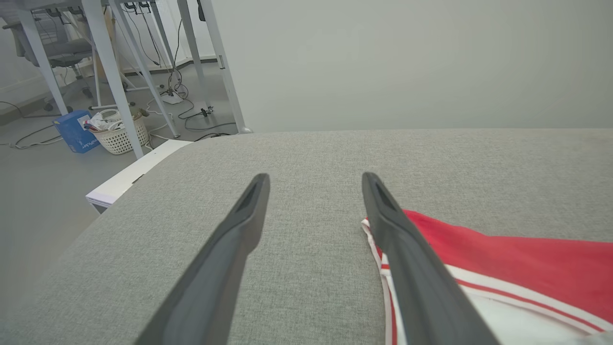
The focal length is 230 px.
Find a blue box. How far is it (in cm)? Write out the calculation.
Location: (79, 138)
Edges: (69, 113), (87, 150)
Size in the image = √((87 − 69)² + (150 − 113)²) = 41 px
Physical size ≈ 21.9 cm
Depth = focal length × physical size / size in the image = 230 × 21.9 / 41 = 122.9 cm
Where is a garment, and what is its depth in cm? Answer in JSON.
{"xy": [535, 281], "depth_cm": 16.1}
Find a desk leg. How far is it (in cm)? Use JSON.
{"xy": [111, 72], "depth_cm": 84.3}
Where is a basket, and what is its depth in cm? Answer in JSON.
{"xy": [113, 139], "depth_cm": 118.5}
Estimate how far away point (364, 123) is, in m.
0.645
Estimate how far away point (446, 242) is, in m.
0.197
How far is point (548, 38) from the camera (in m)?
0.447
